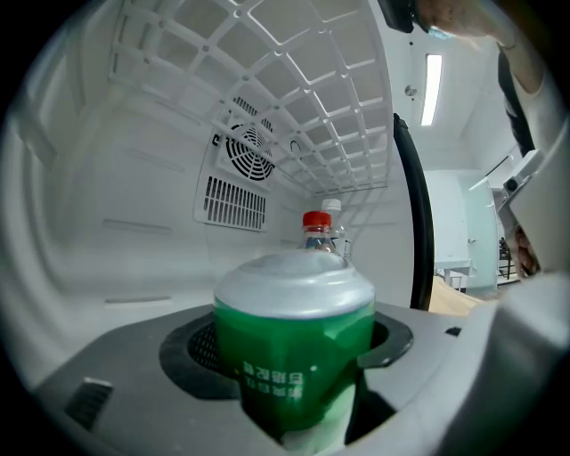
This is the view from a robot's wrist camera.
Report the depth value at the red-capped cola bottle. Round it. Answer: About 12 centimeters.
